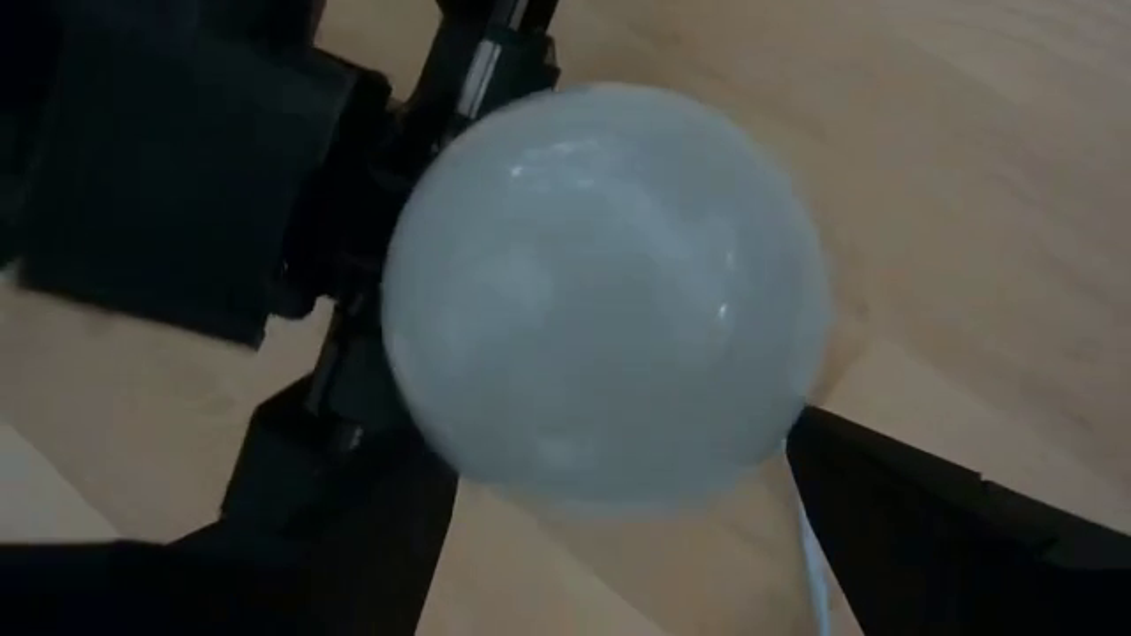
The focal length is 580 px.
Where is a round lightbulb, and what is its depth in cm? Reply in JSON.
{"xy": [607, 310], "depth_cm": 8.0}
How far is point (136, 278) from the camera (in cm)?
8.3
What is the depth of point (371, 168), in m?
0.138
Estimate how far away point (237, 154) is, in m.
0.083
